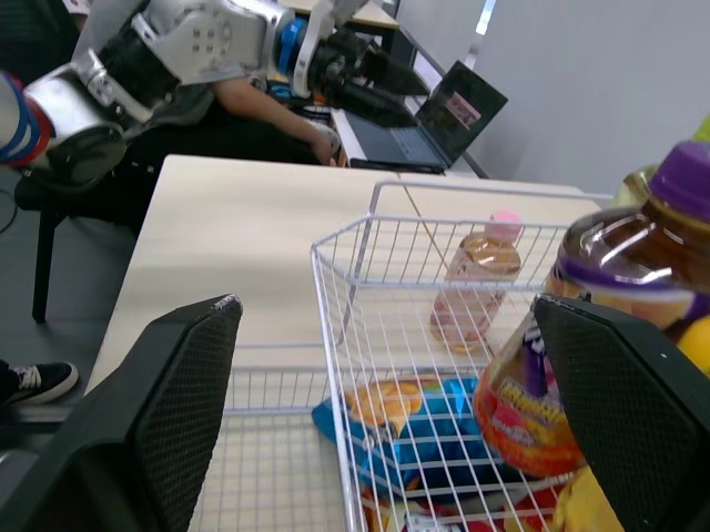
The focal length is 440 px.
the surface at (618, 509) camera range (meters): 0.073
the surface at (600, 302) compared to the surface at (401, 407), nearer: surface at (600, 302)
estimated depth of the surface at (89, 103) (meters): 0.336
depth gap the surface at (311, 41) vs the surface at (608, 425) (meters): 0.267
Euclidean the surface at (311, 41)–the surface at (89, 103) (meters): 0.180
depth at the surface at (52, 397) (meters): 1.042
